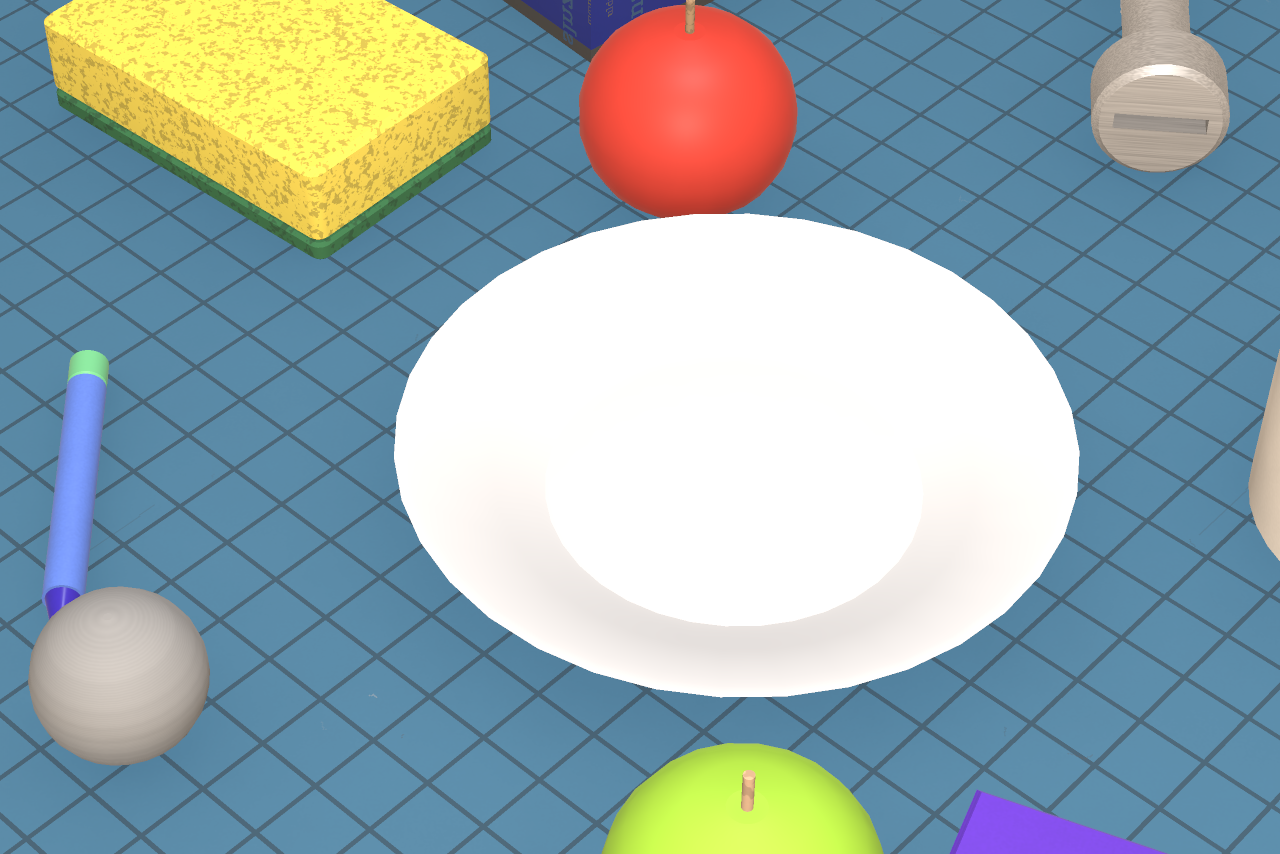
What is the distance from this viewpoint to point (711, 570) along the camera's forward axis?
64.1 cm

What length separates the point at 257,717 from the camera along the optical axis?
61.3cm

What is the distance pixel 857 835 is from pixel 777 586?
0.11 meters

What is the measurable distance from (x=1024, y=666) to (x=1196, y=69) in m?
0.20

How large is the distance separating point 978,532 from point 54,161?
0.957 feet

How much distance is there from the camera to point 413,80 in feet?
2.40

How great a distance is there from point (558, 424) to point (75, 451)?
0.12 metres

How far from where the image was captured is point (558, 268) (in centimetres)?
69.5

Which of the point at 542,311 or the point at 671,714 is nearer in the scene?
the point at 671,714

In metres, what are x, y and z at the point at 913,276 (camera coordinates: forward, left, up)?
(0.694, -0.071, 0.039)

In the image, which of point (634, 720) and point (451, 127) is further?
point (451, 127)

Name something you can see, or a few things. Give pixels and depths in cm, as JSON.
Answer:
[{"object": "sponge", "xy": [278, 102], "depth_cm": 72.5}, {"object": "plate", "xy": [736, 455], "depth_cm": 66.9}]

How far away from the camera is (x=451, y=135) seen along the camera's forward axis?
746 millimetres

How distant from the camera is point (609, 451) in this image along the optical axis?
67.0 cm

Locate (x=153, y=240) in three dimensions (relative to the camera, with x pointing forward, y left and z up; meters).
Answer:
(0.733, 0.134, 0.051)

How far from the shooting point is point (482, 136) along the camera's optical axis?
2.487ft

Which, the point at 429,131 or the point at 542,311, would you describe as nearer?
the point at 542,311

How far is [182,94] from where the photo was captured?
28.66 inches
